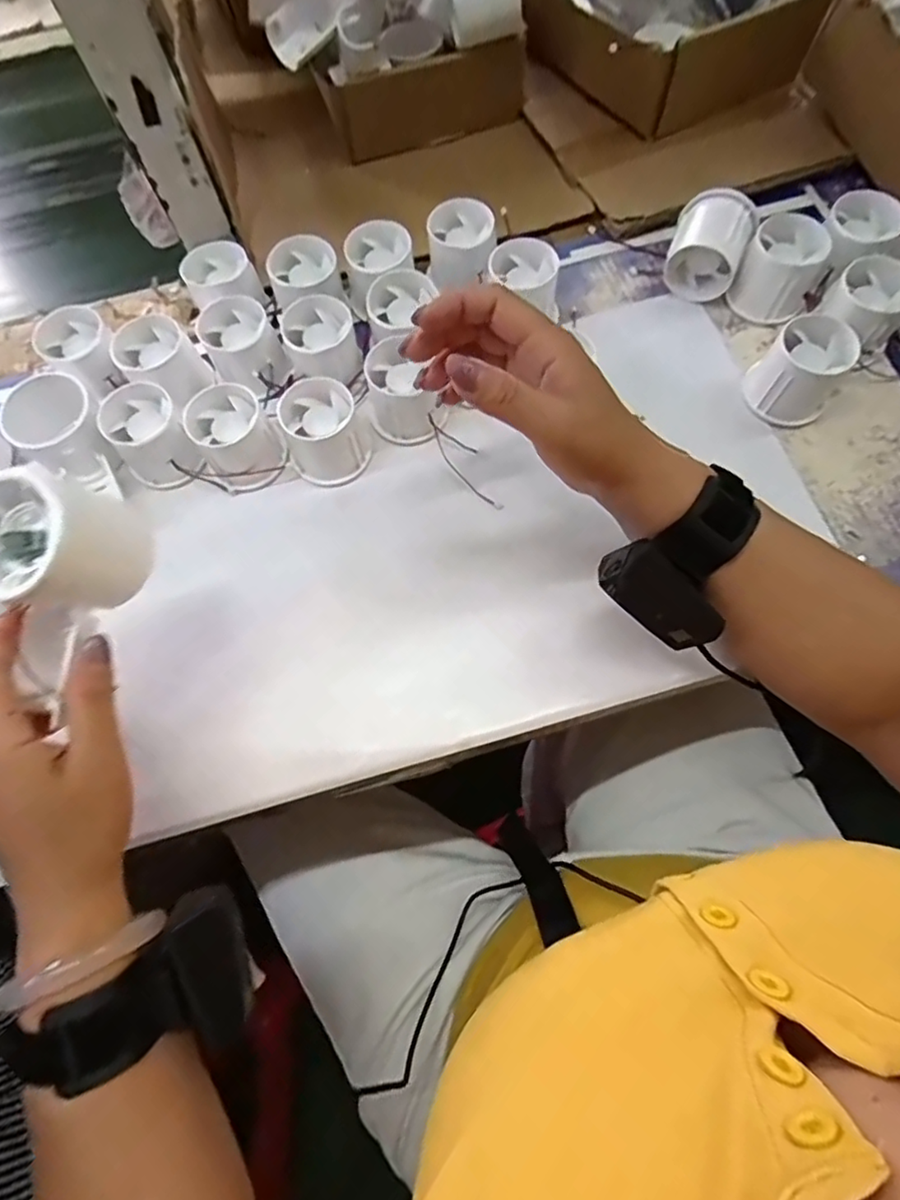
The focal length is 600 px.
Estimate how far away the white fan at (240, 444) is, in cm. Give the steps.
Edges: (208, 387), (261, 488)
Physical size ≈ 8.0 cm
Apparent size = √((261 − 208)² + (488 − 387)²) = 114 px
Depth = focal length × physical size ÷ apparent size = 600 × 8.0 ÷ 114 = 42.1 cm
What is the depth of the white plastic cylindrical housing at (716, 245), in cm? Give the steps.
Edges: (734, 189), (686, 299)
Physical size ≈ 9.0 cm
Apparent size = √((734 − 686)² + (299 − 189)²) = 120 px
Depth = focal length × physical size ÷ apparent size = 600 × 9.0 ÷ 120 = 45.0 cm
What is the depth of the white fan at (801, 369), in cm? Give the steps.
Edges: (836, 319), (764, 421)
Physical size ≈ 8.7 cm
Apparent size = √((836 − 764)² + (421 − 319)²) = 125 px
Depth = focal length × physical size ÷ apparent size = 600 × 8.7 ÷ 125 = 41.8 cm
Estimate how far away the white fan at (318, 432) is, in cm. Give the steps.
Edges: (323, 377), (323, 487)
Physical size ≈ 7.7 cm
Apparent size = 487 − 377 = 110 px
Depth = focal length × physical size ÷ apparent size = 600 × 7.7 ÷ 110 = 42.0 cm
